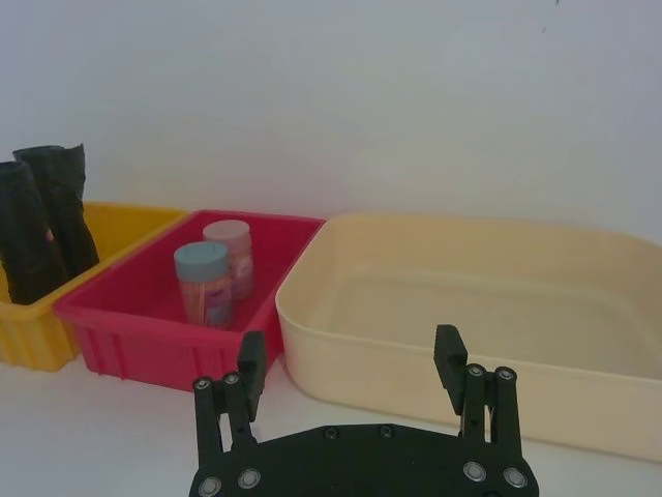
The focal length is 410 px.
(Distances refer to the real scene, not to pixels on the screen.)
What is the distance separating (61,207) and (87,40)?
0.249 metres

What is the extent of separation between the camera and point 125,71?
0.522m

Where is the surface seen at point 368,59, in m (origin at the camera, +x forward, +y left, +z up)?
(0.454, -0.040, 0.212)

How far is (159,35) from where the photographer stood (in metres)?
0.492

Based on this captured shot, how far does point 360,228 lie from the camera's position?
49.5cm

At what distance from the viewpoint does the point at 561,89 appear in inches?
16.70

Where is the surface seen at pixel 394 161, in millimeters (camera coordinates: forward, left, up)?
(496, -75, 107)

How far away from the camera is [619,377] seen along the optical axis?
0.785ft

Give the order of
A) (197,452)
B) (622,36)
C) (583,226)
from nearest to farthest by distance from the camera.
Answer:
(197,452)
(622,36)
(583,226)

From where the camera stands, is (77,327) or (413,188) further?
(413,188)

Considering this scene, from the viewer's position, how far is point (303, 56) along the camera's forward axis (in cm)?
46.9

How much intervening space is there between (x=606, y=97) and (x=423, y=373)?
0.358 metres

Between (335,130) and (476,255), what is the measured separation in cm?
22.5

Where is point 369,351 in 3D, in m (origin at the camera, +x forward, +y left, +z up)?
(0.275, -0.025, -0.070)

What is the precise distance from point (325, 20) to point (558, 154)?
300 mm

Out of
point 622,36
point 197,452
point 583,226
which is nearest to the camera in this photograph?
point 197,452

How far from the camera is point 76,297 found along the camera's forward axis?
336mm

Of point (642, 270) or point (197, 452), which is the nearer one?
point (197, 452)

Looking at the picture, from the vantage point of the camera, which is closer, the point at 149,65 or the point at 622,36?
the point at 622,36

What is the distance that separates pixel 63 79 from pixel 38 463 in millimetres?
488

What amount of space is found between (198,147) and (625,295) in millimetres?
545

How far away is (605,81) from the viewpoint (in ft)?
1.352

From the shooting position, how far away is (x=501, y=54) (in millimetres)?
423
